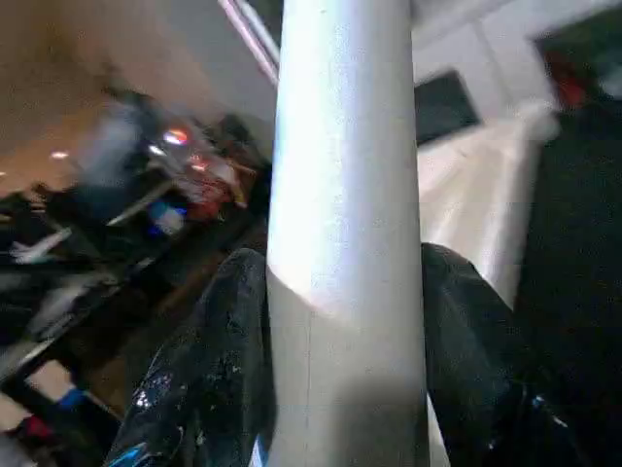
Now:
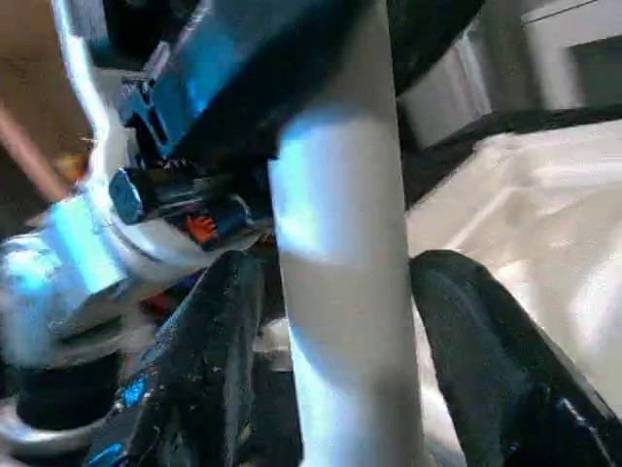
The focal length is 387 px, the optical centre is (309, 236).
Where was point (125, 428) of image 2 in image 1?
on the gripper
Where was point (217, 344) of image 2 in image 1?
on the gripper
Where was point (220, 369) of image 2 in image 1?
on the gripper
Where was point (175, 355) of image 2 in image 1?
on the gripper
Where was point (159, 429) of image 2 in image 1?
on the gripper
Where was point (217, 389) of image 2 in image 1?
on the gripper
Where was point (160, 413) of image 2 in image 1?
on the gripper
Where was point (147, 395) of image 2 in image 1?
on the gripper
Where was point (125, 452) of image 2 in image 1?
on the gripper
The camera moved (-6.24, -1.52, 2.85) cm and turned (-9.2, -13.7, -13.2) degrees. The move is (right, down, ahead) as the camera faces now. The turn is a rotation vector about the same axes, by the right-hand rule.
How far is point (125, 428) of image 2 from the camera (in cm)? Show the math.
Same point in image 1: it moves with the camera, so can't triangulate
Estimated depth ≈ 5.4 cm
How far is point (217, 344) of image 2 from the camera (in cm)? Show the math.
Same point in image 1: it moves with the camera, so can't triangulate
Estimated depth ≈ 6.9 cm
